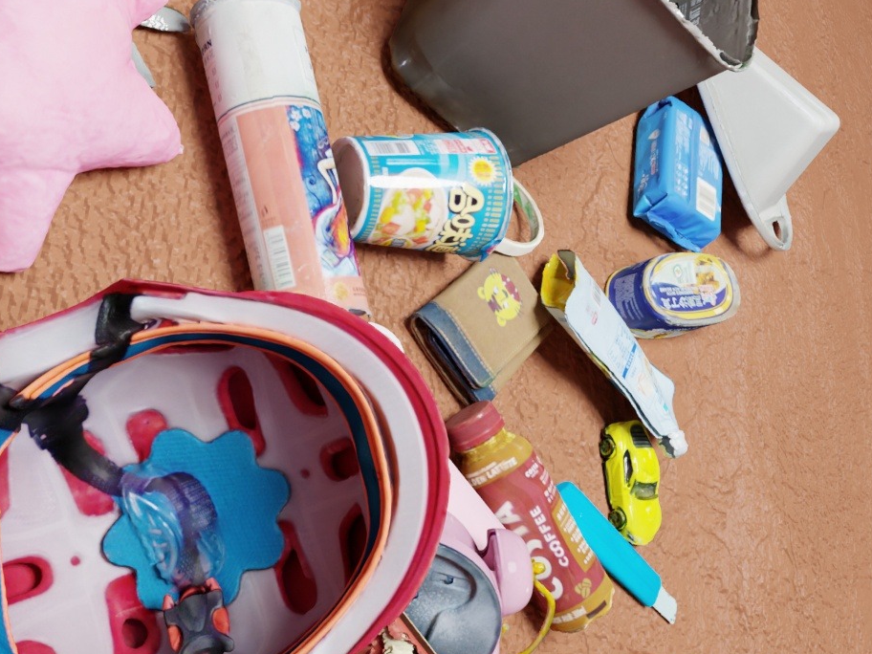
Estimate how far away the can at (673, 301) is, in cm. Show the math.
Endpoints: (616, 309), (734, 273)
Real size ~ 11.5 cm
Size in pixels = sqrt((734 - 616)**2 + (309 - 273)**2) = 123 px
Focal length ~ 880 px
Depth = focal length * real size / size in pixels = 880 * 11.5 / 123 = 82.3 cm
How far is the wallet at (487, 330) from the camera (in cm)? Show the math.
Endpoints: (432, 366), (537, 292)
Real size ~ 9.8 cm
Size in pixels = sqrt((537 - 432)**2 + (366 - 292)**2) = 128 px
Depth = focal length * real size / size in pixels = 880 * 9.8 / 128 = 67.4 cm
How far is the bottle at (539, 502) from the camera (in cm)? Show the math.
Endpoints: (466, 406), (591, 620)
Real size ~ 17.9 cm
Size in pixels = sqrt((591 - 466)**2 + (620 - 406)**2) = 248 px
Depth = focal length * real size / size in pixels = 880 * 17.9 / 248 = 63.5 cm
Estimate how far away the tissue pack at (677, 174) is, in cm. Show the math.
Endpoints: (682, 101), (676, 244)
Real size ~ 14.2 cm
Size in pixels = sqrt((682 - 676)**2 + (244 - 101)**2) = 143 px
Depth = focal length * real size / size in pixels = 880 * 14.2 / 143 = 87.4 cm
